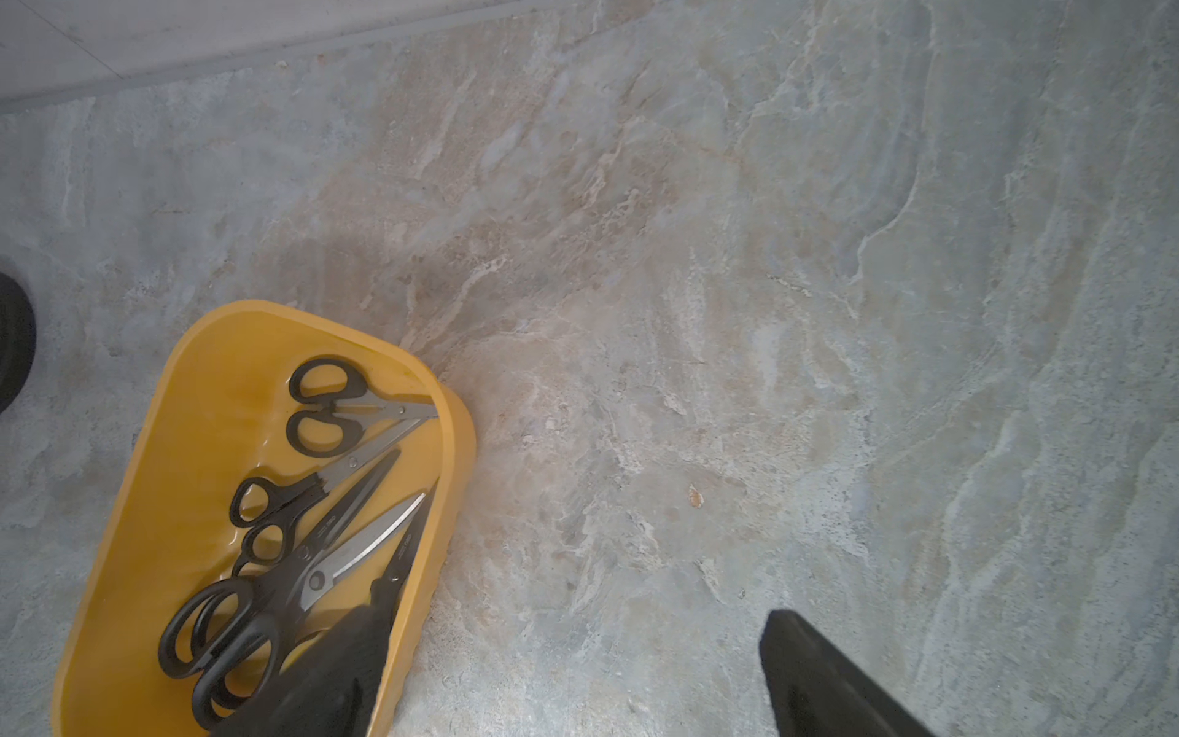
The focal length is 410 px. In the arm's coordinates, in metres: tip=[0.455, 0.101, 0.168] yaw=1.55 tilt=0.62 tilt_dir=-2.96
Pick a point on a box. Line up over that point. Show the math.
Box: pixel (191, 408)
Where the gripper would land: (612, 516)
Offset right in the picture ≈ -0.228 m
Offset up in the picture ≈ 0.056 m
Picture right, in the arm's axes = (cos(yaw), sin(yaw)) = (cos(1.55), sin(1.55)) = (0.021, 1.000)
Picture up, in the arm's axes = (-sin(yaw), cos(yaw)) = (-1.000, 0.021)
Move = offset right × picture right + offset up × picture up = -0.228 × (0.021, 1.000) + 0.056 × (-1.000, 0.021) = (-0.061, -0.227) m
Target = tip + move = (0.455, 0.101) + (-0.061, -0.227) = (0.394, -0.126) m
Distance to move = √((-0.061)² + (-0.227)²) = 0.235 m
Already lined up (within 0.02 m)? 0.235 ≥ 0.02, so no
